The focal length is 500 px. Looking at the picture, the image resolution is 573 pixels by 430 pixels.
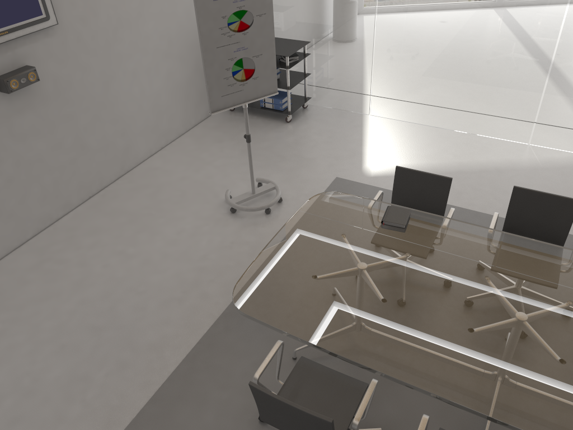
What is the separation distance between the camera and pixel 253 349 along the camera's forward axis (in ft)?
11.2

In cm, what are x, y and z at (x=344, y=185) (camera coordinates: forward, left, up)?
(501, -59, 30)

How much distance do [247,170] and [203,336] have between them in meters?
2.26

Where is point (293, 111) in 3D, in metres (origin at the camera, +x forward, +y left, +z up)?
(6.16, -0.09, 1.29)

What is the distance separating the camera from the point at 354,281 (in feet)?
9.48

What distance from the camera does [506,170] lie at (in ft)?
16.8

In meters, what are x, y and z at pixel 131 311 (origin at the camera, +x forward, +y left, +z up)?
(3.76, 1.17, -0.73)

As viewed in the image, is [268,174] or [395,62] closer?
[268,174]

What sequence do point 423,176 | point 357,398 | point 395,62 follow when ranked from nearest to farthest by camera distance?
point 357,398 → point 423,176 → point 395,62

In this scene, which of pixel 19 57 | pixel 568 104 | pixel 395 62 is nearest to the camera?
pixel 19 57

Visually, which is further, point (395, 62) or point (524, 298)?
point (395, 62)

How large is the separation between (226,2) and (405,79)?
9.18 ft

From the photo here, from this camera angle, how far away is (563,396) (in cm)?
224

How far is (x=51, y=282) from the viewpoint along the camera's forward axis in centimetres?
405

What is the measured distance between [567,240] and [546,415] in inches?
96.6

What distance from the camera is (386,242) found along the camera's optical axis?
3.16 m

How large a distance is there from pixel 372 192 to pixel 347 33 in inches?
84.3

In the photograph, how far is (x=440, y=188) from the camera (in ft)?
12.0

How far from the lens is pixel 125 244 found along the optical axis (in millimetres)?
4410

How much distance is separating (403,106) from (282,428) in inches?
177

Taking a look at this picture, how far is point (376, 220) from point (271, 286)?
0.92m

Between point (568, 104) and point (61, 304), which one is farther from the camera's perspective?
point (568, 104)

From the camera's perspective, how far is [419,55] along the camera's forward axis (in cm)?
557
